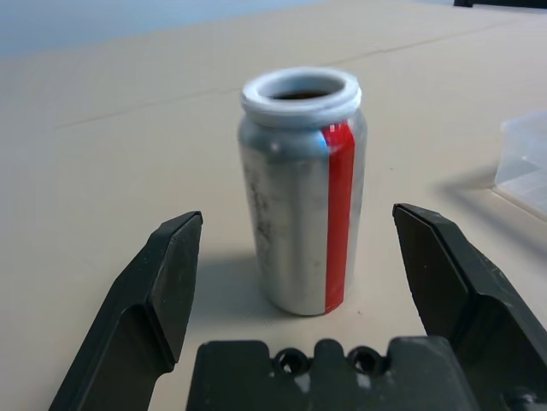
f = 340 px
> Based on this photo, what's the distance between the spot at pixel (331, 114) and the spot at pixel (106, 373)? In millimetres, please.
approx. 100 mm
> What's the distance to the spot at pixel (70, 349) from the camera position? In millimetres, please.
approx. 168 mm
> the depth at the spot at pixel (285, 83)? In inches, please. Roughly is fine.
approx. 6 in
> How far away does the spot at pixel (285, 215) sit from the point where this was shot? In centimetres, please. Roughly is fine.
approx. 14 cm
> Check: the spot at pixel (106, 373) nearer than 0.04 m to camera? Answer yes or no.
no
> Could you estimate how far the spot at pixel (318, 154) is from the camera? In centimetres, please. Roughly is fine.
approx. 12 cm
